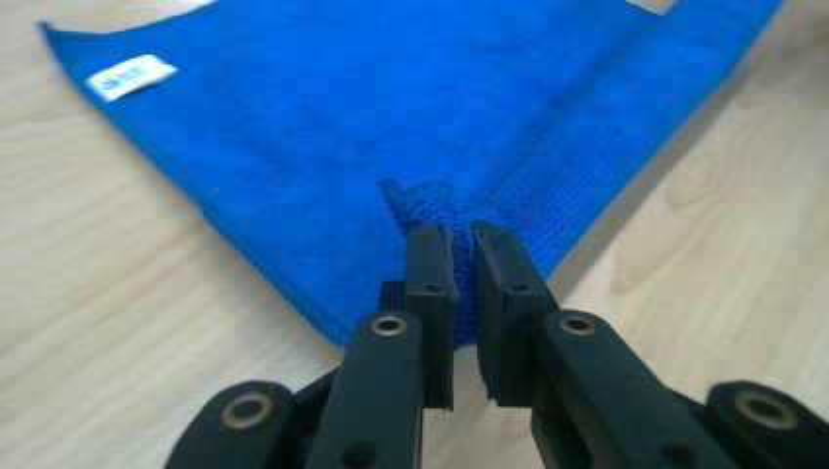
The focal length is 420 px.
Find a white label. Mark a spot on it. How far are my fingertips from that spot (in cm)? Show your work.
Where the fingertips would meet: at (453, 258), depth ≈ 11.2 cm
White label: at (130, 79), depth ≈ 20.5 cm
Ahead = object depth - fingertip depth = 20.5 - 11.2 = 9.3 cm
Right of the fingertips ≈ -14.9 cm
Down from the fingertips ≈ -8.2 cm
Distance = √(ahead² + right² + down²) = √(9.3² + (-14.9)² + (-8.2)²) = 19.4 cm
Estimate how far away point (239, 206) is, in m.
0.168
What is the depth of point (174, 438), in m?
0.124
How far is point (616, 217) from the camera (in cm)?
18.1
